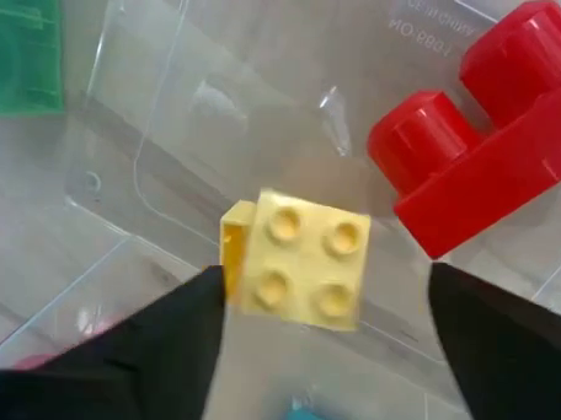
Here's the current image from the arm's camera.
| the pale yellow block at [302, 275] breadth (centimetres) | 3.1 |
